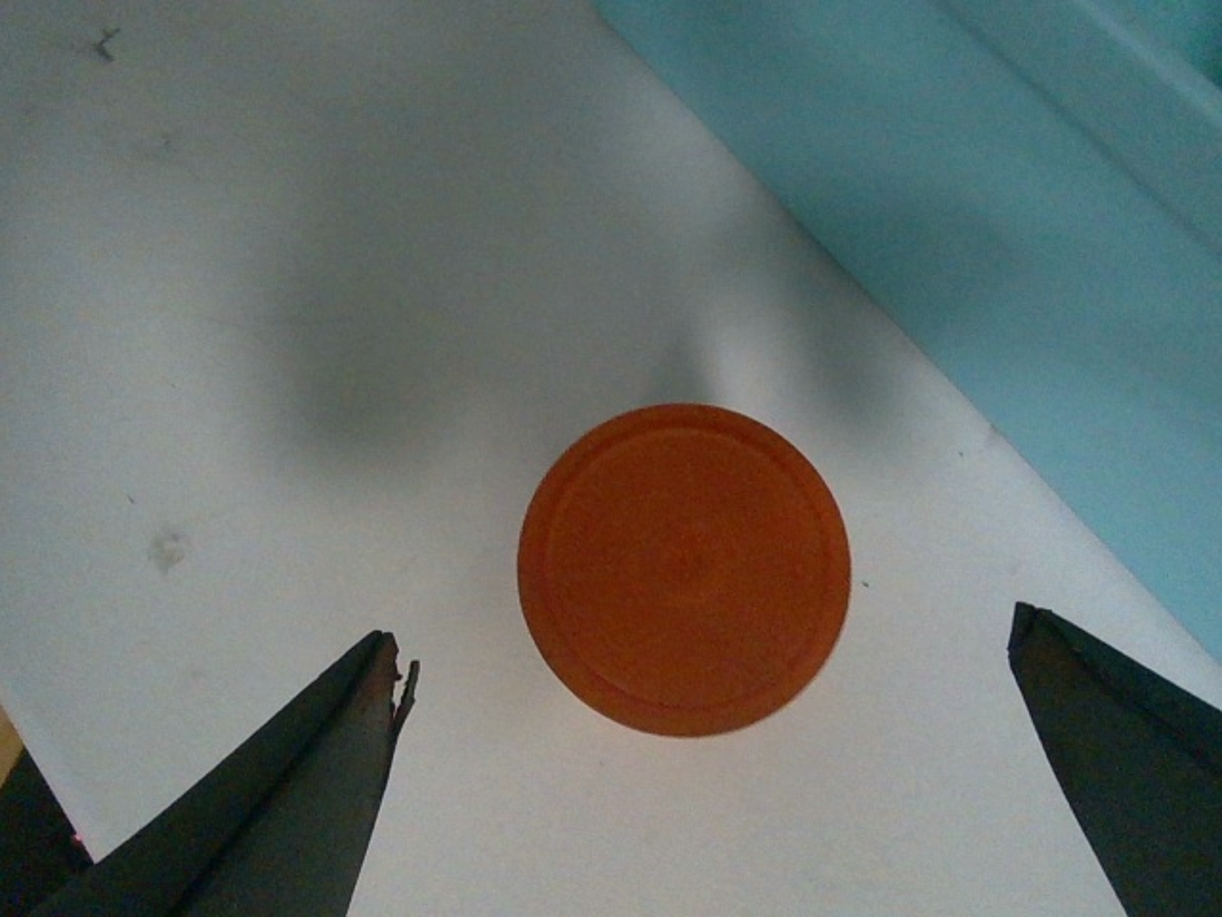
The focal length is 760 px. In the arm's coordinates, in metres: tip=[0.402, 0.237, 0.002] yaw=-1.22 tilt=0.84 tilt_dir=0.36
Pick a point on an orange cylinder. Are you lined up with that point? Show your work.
Orange cylinder: pixel (686, 566)
Going straight down, the gripper lands at: (671, 638)
Gap right in the image: about 0.002 m
Gap up in the image: about 0.010 m
Image right, in the arm's axes = (cos(yaw), sin(yaw)) = (cos(-1.22), sin(-1.22)) = (0.344, -0.939)
Image up, in the arm's axes = (-sin(yaw), cos(yaw)) = (0.939, 0.344)
Move = gap right * image right + gap up * image up = 0.002 * (0.344, -0.939) + 0.010 * (0.939, 0.344) = (0.010, 0.002) m
Goal = tip + move = (0.402, 0.237) + (0.010, 0.002) = (0.412, 0.239) m
Distance to move = sqrt(0.010^2 + 0.002^2) = 0.010 m
Lined up (within 0.02 m)? 0.010 < 0.02, so yes
